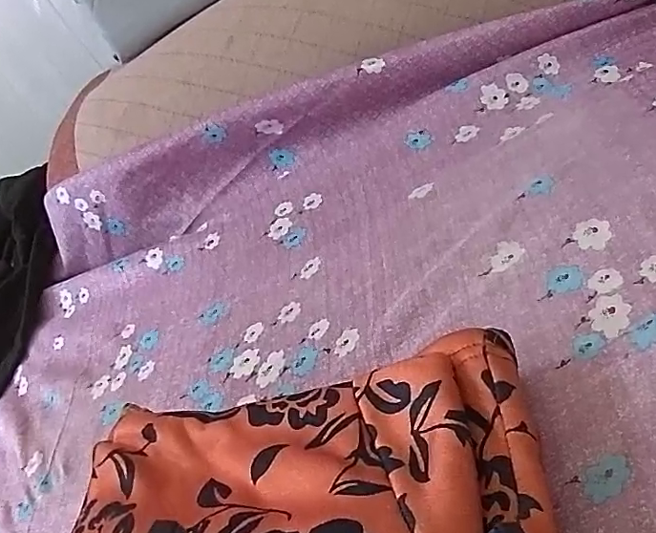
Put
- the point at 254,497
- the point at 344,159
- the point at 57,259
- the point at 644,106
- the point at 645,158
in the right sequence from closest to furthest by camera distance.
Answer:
the point at 254,497
the point at 645,158
the point at 644,106
the point at 344,159
the point at 57,259

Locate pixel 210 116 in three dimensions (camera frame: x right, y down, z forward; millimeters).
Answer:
(-118, -157, 581)

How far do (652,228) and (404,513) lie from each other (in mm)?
210

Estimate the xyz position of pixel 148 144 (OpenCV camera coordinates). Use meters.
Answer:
(-0.186, -0.133, 0.590)

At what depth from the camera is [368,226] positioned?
43.9cm

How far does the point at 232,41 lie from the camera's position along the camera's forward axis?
58.1cm

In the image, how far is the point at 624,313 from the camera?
253 millimetres

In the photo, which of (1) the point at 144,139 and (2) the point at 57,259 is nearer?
(1) the point at 144,139

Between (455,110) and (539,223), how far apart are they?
19.3 cm

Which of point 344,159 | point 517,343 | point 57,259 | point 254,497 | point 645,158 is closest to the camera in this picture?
point 254,497

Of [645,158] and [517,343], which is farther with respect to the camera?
[645,158]

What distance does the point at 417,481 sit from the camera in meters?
0.19

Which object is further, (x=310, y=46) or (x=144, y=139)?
(x=144, y=139)

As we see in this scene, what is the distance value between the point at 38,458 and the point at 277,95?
15.45 inches

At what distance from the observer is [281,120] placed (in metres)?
0.55

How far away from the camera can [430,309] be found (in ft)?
1.08

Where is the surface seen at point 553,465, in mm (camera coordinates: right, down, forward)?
(92, 77, 214)

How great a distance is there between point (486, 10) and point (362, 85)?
13.7 centimetres

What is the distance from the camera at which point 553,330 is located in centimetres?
27.2

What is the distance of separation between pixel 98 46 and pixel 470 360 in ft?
2.70

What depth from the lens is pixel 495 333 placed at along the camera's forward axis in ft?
0.80

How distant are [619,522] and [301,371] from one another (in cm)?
21.4

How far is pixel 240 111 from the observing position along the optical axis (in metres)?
0.55
